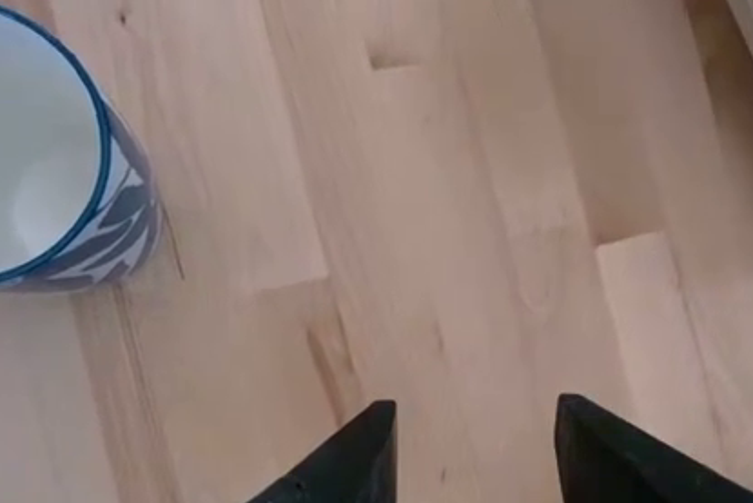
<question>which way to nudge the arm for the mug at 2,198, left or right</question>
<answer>left</answer>
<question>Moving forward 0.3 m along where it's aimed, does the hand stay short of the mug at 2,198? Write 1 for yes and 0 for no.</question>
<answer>0</answer>
